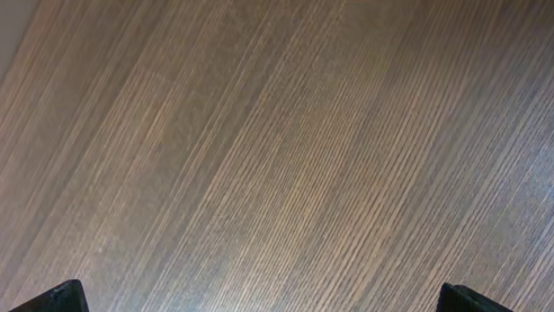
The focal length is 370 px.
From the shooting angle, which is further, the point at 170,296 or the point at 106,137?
the point at 106,137

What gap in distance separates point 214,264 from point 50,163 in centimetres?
18.8

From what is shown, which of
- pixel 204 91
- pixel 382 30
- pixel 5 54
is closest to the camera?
pixel 382 30

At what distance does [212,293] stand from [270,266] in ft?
0.174

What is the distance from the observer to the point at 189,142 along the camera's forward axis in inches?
12.07

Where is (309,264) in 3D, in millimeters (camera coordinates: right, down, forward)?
(24, 80, 270)

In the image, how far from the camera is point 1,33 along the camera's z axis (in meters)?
0.346

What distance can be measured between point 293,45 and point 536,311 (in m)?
0.252

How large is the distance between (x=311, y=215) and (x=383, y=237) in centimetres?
5.4

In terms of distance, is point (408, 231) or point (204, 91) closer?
point (408, 231)

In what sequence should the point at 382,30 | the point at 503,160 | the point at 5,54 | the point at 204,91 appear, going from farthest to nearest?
the point at 5,54 > the point at 204,91 > the point at 382,30 > the point at 503,160

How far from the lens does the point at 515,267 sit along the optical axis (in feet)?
0.782

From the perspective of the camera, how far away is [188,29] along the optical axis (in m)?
0.321

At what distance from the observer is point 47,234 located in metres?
0.328

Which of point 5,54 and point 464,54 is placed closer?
point 464,54

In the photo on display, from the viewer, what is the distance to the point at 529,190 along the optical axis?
24.3 centimetres

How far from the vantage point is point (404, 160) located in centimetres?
26.4

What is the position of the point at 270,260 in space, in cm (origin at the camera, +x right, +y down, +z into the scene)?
(-0.5, 8.0, 27.7)

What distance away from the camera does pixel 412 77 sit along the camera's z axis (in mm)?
271

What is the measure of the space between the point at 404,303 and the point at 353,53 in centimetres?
18.6

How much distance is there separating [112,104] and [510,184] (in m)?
0.325

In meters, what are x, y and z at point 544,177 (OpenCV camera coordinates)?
(0.177, 0.014, 0.242)

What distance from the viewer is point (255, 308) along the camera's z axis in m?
0.275
